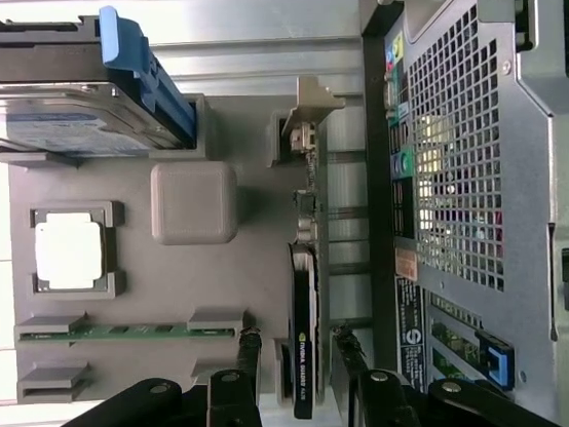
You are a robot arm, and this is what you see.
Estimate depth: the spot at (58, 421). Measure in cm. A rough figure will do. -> 28 cm
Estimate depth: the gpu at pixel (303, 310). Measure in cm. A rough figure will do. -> 21 cm
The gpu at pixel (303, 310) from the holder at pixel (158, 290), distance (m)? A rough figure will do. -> 0.12 m
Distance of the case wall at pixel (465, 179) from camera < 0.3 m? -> Yes
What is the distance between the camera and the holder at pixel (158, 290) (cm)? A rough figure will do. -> 28 cm
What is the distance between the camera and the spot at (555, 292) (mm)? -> 121 mm
